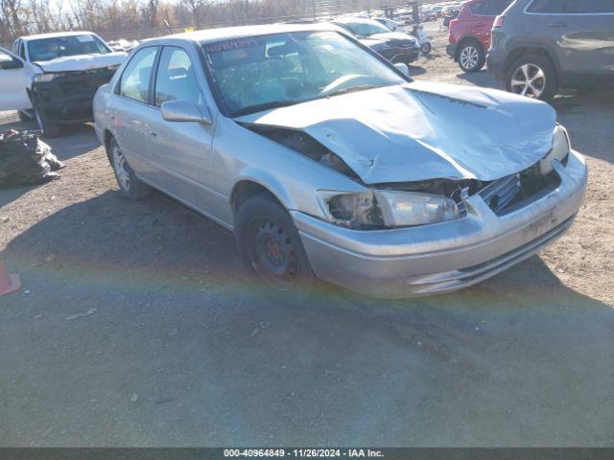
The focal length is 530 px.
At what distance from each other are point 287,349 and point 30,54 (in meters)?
9.84

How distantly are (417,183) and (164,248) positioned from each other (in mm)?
2570

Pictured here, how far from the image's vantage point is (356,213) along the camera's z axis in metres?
2.86

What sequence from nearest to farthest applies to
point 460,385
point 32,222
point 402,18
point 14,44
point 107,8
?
1. point 460,385
2. point 32,222
3. point 14,44
4. point 402,18
5. point 107,8

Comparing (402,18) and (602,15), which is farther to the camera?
(402,18)

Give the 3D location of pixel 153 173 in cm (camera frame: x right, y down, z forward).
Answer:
(-139, -51, 484)

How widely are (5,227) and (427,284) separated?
15.8ft

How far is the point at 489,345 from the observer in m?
2.93

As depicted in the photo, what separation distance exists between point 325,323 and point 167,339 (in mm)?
988

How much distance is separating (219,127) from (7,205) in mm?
4056

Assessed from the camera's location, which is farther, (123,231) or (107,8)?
(107,8)

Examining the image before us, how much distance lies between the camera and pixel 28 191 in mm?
6836

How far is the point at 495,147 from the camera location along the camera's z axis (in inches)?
123

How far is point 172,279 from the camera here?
4.07 m

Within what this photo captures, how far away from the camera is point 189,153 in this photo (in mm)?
3990

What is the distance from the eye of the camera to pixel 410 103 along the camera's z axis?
361 centimetres

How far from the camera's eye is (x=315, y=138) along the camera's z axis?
307 cm

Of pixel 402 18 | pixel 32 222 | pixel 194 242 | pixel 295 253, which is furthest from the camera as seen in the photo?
pixel 402 18

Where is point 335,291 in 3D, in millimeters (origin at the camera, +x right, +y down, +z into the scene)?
(188, 412, 3545)

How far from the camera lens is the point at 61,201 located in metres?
6.21

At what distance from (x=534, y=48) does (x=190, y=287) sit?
655 cm

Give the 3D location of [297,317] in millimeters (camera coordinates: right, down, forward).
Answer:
(-58, 559, 3389)

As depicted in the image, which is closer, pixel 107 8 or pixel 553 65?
pixel 553 65
